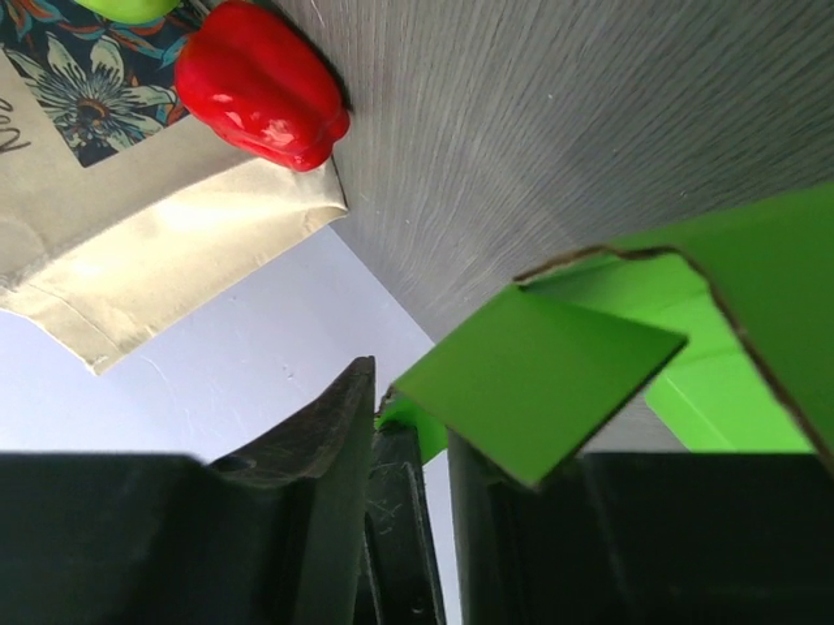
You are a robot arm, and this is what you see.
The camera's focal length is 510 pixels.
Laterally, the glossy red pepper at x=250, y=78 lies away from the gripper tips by 85 millimeters left.
